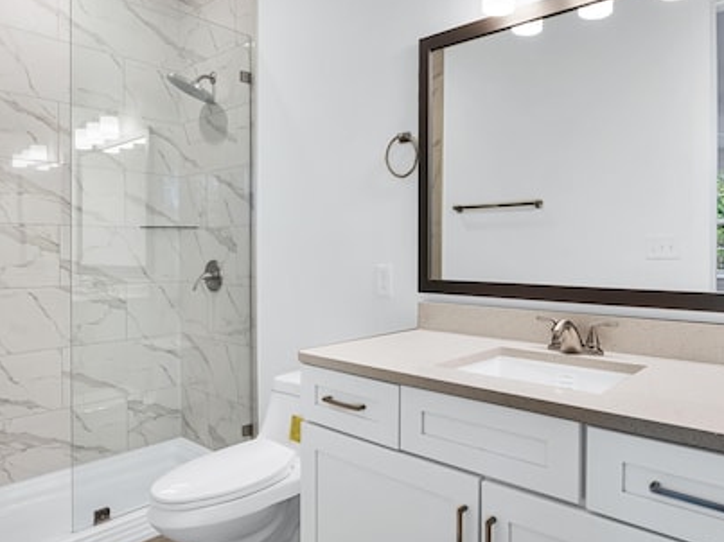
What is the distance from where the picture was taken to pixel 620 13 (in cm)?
136

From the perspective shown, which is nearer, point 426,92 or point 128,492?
point 426,92

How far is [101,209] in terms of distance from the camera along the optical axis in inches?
97.2

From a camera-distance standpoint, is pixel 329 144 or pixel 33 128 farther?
pixel 33 128

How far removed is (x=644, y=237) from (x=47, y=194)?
2569 millimetres

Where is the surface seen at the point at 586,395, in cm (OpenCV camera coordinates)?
(44, 24, 98)

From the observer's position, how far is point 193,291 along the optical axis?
2.69 m

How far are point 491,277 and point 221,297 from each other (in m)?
1.46

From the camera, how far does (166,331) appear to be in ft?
8.76

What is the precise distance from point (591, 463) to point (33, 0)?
9.78 ft

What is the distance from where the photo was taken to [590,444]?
0.94 meters

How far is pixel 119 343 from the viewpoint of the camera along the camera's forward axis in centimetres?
249

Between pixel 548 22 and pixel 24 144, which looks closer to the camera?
pixel 548 22

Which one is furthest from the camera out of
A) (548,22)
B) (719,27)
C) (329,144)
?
(329,144)

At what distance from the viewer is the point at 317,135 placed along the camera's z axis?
225 cm

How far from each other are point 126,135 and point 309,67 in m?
0.85

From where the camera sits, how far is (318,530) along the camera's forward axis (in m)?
1.51

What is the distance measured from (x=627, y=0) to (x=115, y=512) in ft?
8.54

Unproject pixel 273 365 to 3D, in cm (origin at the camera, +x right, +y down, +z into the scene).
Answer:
(-39, 43, 254)

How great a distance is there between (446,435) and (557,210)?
2.49ft

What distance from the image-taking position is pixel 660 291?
1.31 m

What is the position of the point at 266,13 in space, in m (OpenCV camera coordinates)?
(-0.42, -1.19, 2.49)

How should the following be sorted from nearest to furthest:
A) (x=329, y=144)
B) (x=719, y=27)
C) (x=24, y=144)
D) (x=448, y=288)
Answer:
(x=719, y=27)
(x=448, y=288)
(x=329, y=144)
(x=24, y=144)
